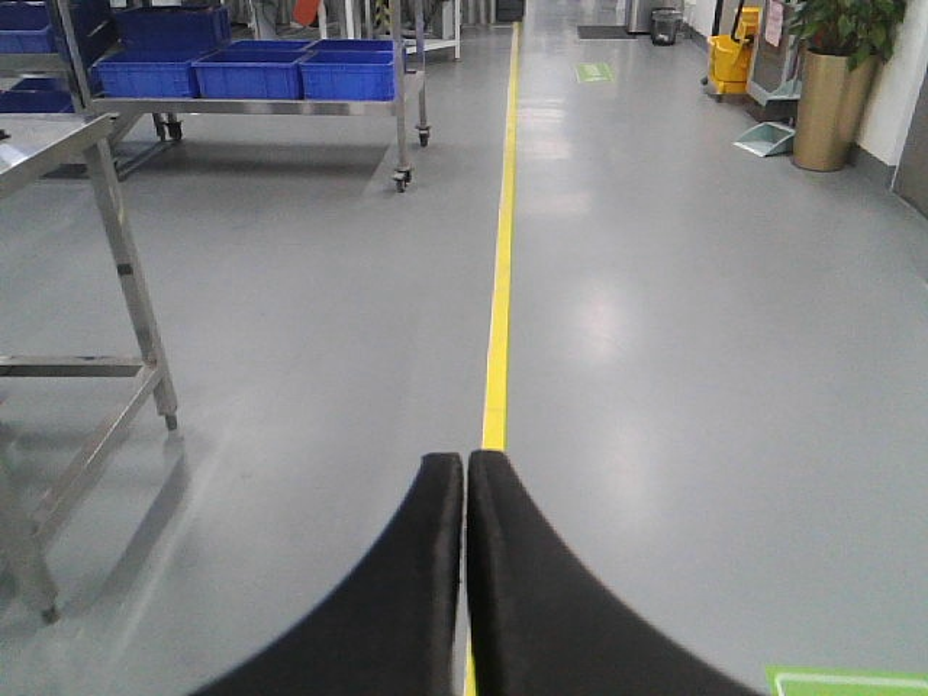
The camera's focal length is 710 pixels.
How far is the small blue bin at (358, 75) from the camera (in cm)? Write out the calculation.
True span ≈ 41.6 cm
Edge pixels: (302, 74), (394, 76)
Span in the image = √((394 − 302)² + (76 − 74)²) = 92 px
Distance = focal length × true span / span in the image = 710 × 41.6 / 92 = 321.0 cm
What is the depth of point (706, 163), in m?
3.624
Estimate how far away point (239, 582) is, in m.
1.379
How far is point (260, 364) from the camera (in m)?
2.037
